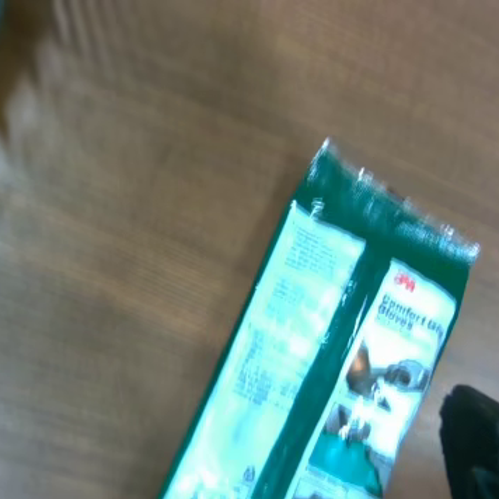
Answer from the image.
Distance from the claw tips to the packet at [328, 358] is estimated at 19.2 centimeters.
